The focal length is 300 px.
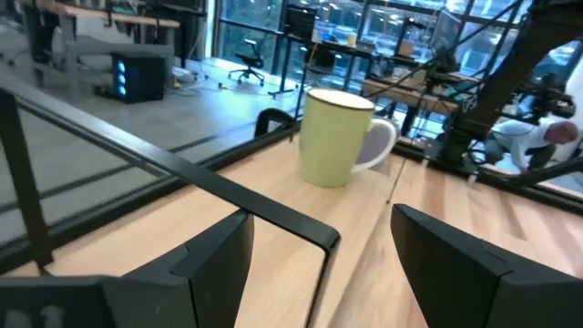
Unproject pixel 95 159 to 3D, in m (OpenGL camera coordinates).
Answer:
(-1.333, 0.047, -1.957)

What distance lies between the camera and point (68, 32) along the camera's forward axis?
2.497m

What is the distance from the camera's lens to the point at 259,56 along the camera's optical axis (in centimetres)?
437.0

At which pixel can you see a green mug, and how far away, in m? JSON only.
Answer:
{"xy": [337, 137], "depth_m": 0.370}

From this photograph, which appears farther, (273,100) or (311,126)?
(273,100)

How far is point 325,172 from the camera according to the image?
400mm

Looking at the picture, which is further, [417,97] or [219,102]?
[219,102]

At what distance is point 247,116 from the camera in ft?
10.720

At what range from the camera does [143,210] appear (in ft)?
1.135

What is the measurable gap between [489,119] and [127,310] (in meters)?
0.722

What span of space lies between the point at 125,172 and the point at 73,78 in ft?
4.851

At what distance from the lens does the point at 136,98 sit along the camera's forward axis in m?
2.984

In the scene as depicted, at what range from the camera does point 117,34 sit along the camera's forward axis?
119.37 inches

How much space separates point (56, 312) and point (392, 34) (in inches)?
157.48

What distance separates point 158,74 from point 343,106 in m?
3.220

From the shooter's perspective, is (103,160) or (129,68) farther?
(129,68)

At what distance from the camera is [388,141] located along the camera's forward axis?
1.273 ft

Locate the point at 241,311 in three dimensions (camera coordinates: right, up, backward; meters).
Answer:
(-0.036, -0.100, -0.203)
